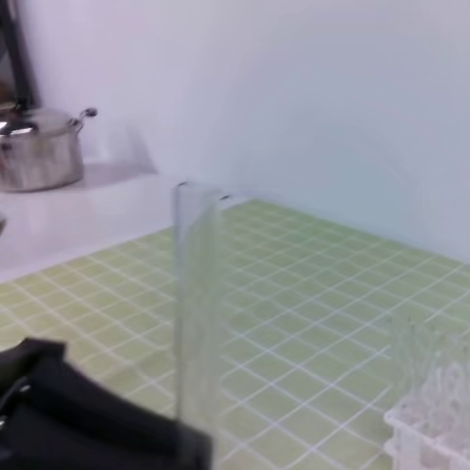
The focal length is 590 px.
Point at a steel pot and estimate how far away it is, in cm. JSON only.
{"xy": [40, 151], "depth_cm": 128.5}
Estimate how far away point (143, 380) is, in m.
0.623
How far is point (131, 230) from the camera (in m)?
1.039
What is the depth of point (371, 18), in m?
0.851
